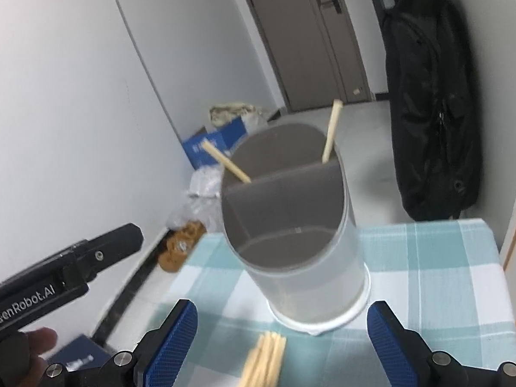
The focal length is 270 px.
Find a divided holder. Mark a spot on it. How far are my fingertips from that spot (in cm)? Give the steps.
Where the fingertips would meet: at (286, 305), depth ≈ 12.9 cm
Divided holder: at (297, 235), depth ≈ 20.7 cm
Ahead = object depth - fingertip depth = 20.7 - 12.9 = 7.8 cm
Right of the fingertips ≈ 1.0 cm
Down from the fingertips ≈ -3.4 cm
Straight-line distance = √(ahead² + right² + down²) = √(7.8² + 1.0² + (-3.4)²) = 8.6 cm
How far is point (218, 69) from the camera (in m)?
1.622
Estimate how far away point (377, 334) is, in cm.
9.7
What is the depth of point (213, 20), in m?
1.496
